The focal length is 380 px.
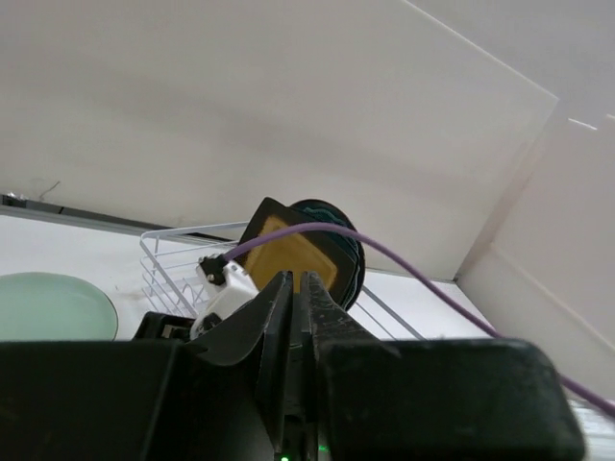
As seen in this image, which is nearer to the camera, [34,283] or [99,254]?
[34,283]

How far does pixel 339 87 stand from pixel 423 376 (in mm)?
745

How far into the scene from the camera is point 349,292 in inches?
22.42

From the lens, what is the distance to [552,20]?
2.569 ft

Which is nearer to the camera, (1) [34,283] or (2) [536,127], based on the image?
(1) [34,283]

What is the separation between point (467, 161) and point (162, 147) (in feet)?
2.26

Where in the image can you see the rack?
(168, 264)

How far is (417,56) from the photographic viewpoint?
2.380 feet

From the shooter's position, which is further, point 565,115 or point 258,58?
point 565,115

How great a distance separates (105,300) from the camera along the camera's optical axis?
52.6 centimetres

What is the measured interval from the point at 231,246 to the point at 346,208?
276mm

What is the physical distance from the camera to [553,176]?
0.92m

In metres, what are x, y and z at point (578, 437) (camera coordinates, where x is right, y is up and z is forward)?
(0.021, -0.016, 0.029)

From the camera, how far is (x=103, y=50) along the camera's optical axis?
0.57 m

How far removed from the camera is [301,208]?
63.1 cm

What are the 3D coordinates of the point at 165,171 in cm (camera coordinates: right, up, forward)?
(-27.1, 12.1, 70.2)

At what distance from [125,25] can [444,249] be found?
894 millimetres

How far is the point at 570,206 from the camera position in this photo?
877 millimetres
